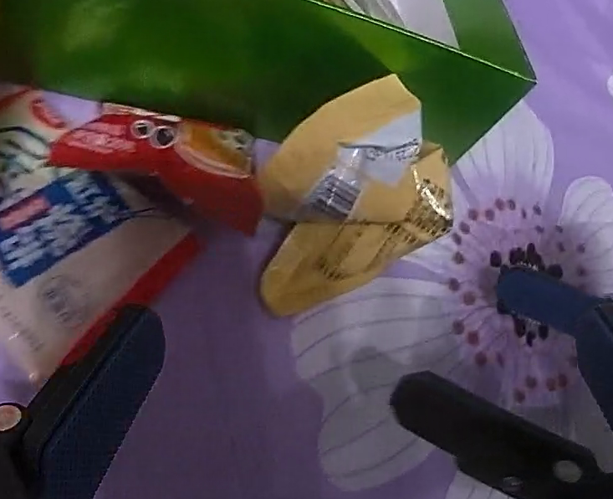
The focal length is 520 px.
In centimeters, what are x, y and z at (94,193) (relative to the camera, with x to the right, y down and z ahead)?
(-6.8, -1.5, 15.4)

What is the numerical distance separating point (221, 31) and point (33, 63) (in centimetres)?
7.3

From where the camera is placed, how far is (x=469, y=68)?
0.172 metres

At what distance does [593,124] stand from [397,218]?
269mm

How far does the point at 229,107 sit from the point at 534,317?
14.4cm

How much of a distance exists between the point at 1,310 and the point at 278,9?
0.122m

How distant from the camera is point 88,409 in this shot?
3.32 inches

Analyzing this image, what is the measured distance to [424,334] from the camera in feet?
0.633

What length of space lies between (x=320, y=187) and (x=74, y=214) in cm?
7.7

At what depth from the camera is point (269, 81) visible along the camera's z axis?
0.578 ft

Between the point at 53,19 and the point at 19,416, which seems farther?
the point at 53,19

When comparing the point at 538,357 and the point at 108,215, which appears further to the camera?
the point at 538,357

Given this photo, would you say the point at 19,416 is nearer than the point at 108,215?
Yes

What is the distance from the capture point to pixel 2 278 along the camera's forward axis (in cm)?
13.0

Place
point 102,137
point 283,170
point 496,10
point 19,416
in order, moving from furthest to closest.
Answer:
1. point 496,10
2. point 283,170
3. point 102,137
4. point 19,416

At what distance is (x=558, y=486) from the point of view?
9.8cm

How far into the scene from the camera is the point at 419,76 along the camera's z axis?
0.575 ft

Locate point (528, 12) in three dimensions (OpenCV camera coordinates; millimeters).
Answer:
(183, -193, 366)

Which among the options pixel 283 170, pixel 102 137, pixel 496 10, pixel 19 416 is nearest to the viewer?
pixel 19 416

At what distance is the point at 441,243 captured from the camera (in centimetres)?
21.9

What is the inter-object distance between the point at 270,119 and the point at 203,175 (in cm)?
6.5

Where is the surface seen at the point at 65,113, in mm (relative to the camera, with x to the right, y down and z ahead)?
(-92, -47, 174)

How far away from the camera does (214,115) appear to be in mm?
193
